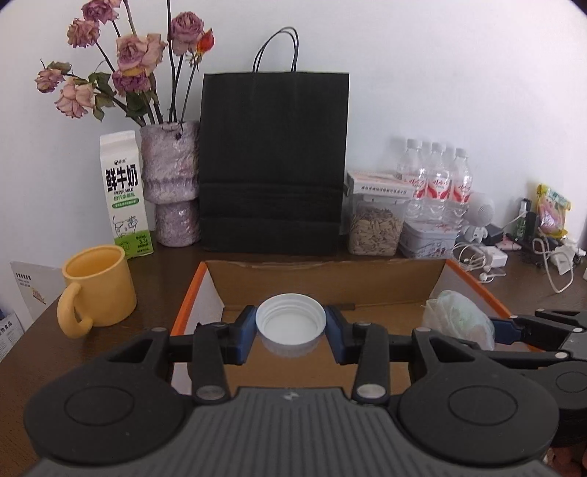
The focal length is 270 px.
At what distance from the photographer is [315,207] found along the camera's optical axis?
47.2cm

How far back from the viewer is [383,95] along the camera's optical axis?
1.607ft

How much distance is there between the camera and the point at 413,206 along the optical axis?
20.86 inches

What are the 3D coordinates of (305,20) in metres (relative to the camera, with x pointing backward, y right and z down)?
(-0.425, 0.027, -0.464)

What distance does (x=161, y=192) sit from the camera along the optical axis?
448 mm

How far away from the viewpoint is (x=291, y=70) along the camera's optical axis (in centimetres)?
44.7

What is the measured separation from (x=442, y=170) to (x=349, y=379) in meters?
0.480

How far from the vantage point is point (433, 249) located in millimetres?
478

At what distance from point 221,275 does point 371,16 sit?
59.0 cm

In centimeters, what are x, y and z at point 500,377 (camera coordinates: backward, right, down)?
(-5.2, 5.7, 3.6)

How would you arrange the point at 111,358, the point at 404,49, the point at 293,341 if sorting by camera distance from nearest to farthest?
the point at 111,358 < the point at 293,341 < the point at 404,49

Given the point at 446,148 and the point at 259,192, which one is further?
the point at 446,148

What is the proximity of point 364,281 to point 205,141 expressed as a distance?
34.4 cm

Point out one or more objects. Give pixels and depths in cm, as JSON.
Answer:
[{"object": "white cap", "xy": [291, 325], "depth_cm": 13.5}, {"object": "open cardboard box", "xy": [330, 283], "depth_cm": 33.6}]

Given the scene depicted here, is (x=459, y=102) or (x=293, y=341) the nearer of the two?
(x=293, y=341)

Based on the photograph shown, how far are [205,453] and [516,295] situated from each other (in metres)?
0.541

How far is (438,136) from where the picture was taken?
518mm

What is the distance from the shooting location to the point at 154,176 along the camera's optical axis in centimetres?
43.6
